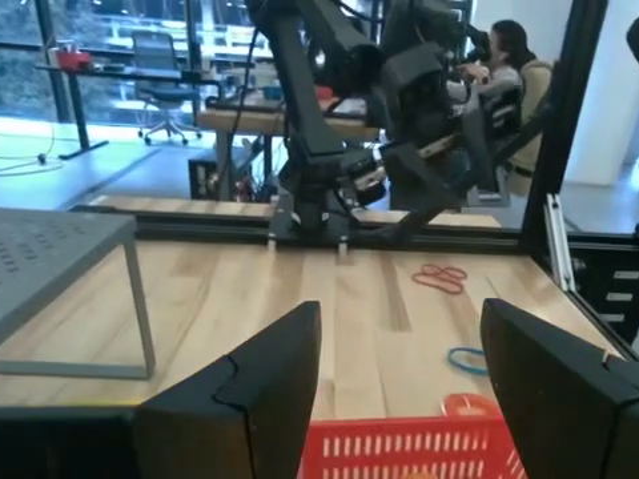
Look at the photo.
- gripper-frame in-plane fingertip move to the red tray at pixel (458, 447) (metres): right: 0.05 / down: 0.18
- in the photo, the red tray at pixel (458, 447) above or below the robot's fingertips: below
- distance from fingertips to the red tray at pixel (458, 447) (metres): 0.24
